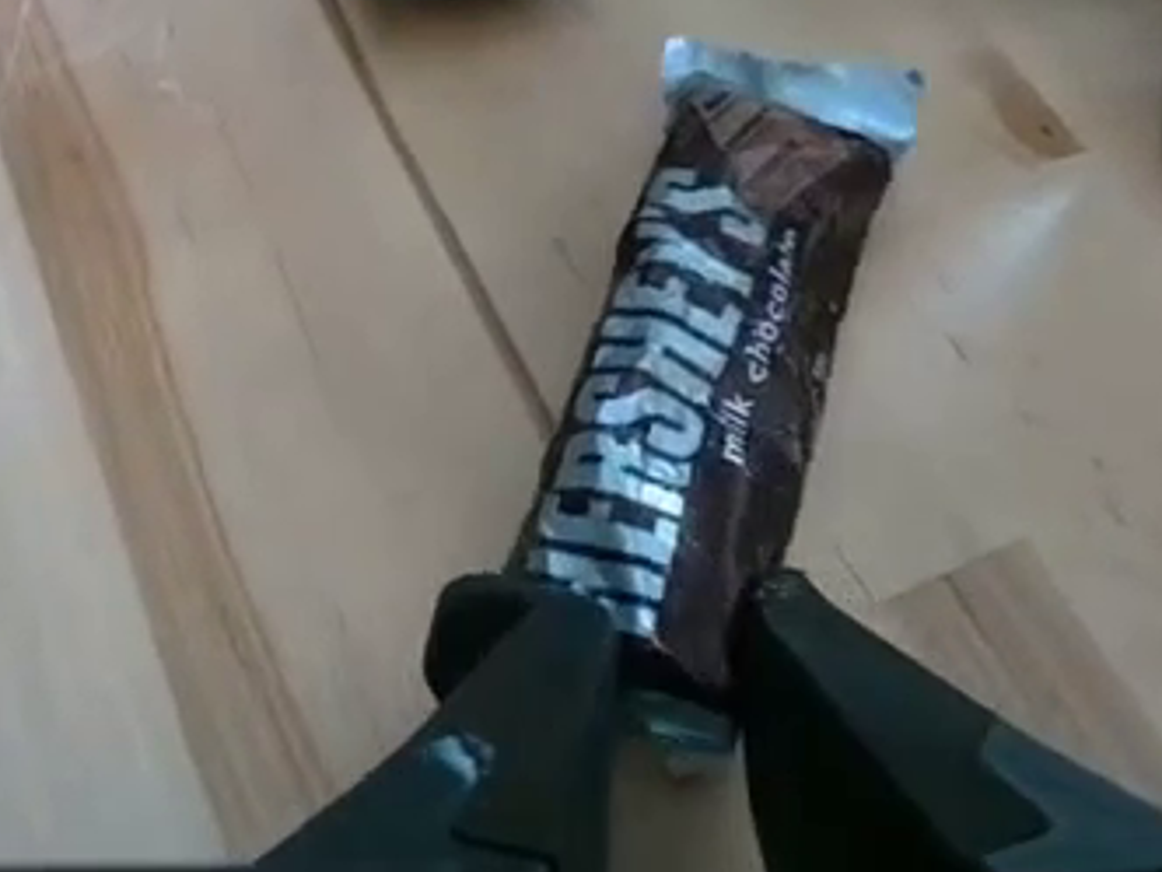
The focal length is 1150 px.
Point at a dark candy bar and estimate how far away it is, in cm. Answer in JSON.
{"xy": [659, 520], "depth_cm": 10.3}
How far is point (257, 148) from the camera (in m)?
0.140
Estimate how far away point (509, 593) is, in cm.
10.0
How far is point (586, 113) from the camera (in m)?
0.148
